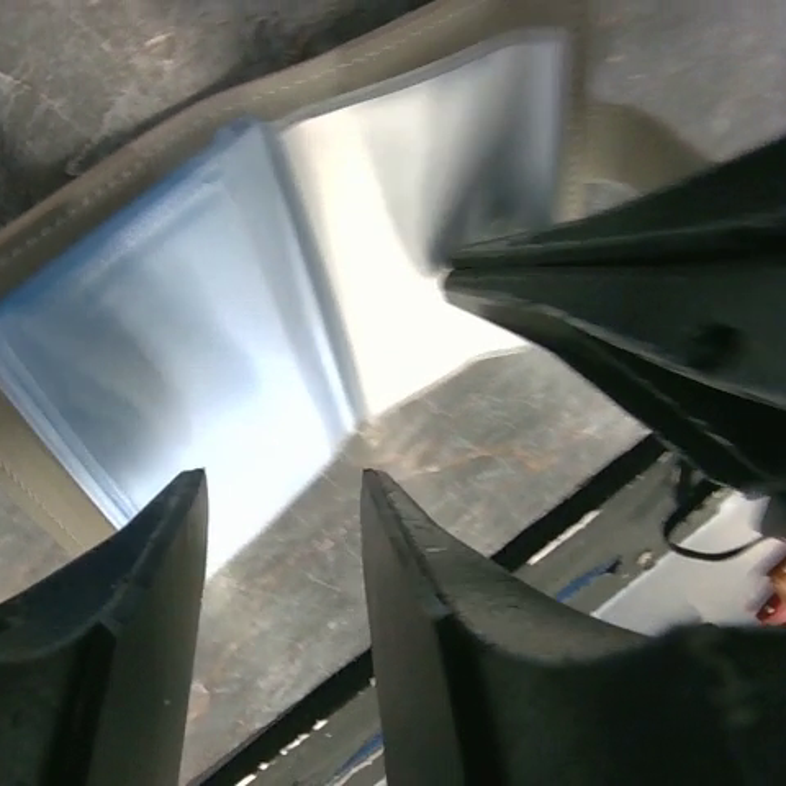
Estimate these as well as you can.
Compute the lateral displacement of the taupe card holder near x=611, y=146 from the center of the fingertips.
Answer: 9.2 centimeters to the right
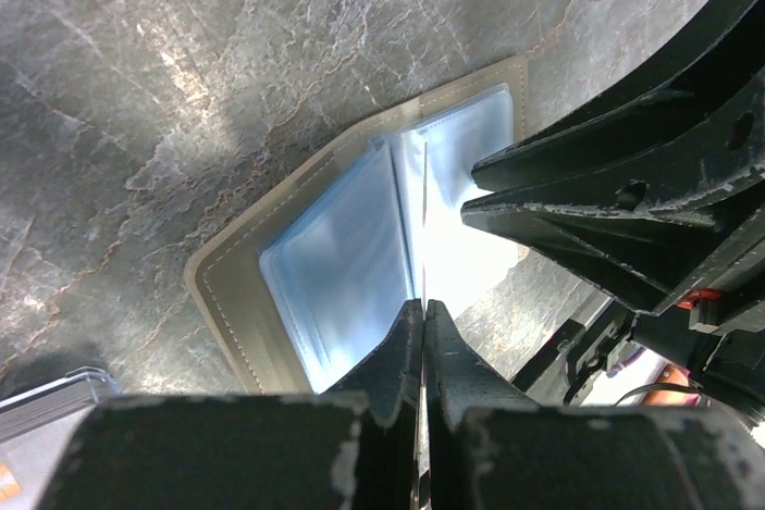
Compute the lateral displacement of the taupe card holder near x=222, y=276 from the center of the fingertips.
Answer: 6.2 centimeters to the left
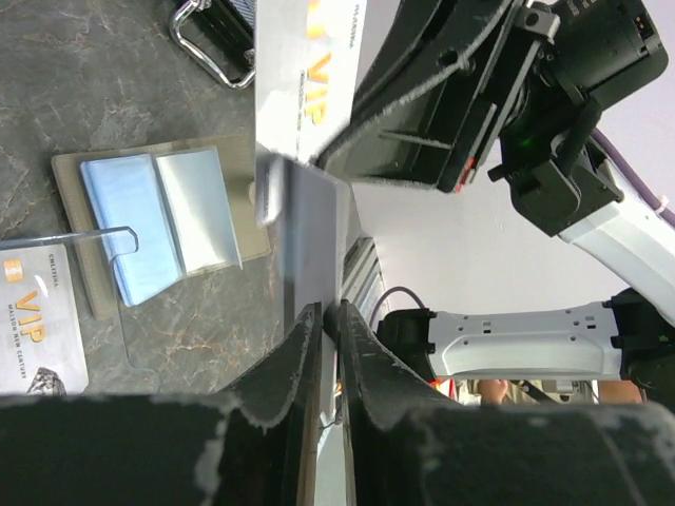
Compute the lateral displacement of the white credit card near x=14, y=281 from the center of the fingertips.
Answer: 16.2 centimeters to the left
